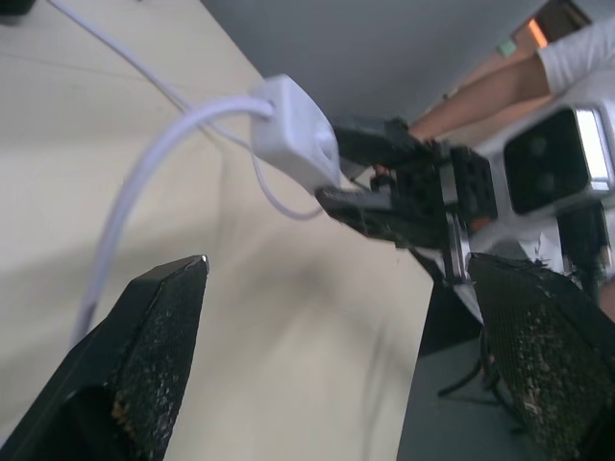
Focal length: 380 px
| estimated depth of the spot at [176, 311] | 7.9cm |
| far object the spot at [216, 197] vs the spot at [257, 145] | The spot at [216, 197] |
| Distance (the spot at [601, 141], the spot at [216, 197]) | 26.4cm |
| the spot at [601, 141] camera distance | 15.2cm |
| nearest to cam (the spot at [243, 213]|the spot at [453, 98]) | The spot at [243, 213] |
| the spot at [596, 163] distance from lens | 14.9cm |
